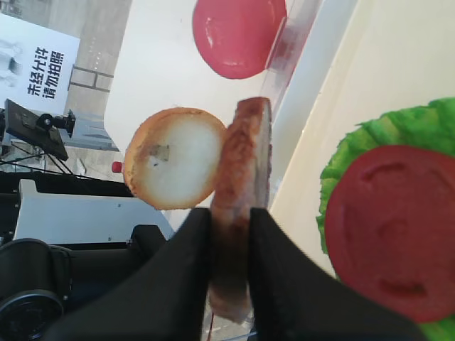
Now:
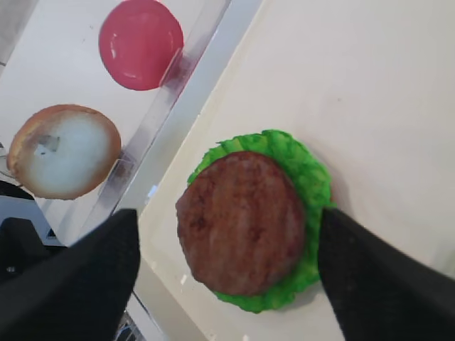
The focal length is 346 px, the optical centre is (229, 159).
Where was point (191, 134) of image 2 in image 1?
[312, 120]
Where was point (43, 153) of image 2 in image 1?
[155, 165]
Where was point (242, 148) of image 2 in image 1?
[397, 130]
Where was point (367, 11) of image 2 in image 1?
out of view
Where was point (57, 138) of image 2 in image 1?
[167, 146]
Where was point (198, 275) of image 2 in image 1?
hidden
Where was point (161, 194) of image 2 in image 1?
[283, 195]
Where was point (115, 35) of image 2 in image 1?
[209, 19]
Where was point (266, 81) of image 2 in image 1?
[413, 31]
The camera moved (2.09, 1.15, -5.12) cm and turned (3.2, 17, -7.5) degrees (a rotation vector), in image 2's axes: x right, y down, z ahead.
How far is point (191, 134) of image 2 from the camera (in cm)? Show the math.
In image 1: (312, 120)
Lens distortion: small
With the camera's turn undone = (312, 120) rotated by (-3.2, -17, 7.5) degrees = (211, 145)
Shift in x = 211 − 191 = 20 px
Pixels from centre = 211 − 229 = -18 px
Depth = (focal length × move right − pixels from centre × move ahead) / shift = (346 × 2.09 − (-18) × (-5.12)) / 20 = (723.14 − 92.16) / 20 = 630.98 / 20 = 31.5 cm
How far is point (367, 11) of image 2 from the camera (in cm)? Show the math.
In image 1: out of view, so can't triangulate
Estimated depth ≈ 24.3 cm
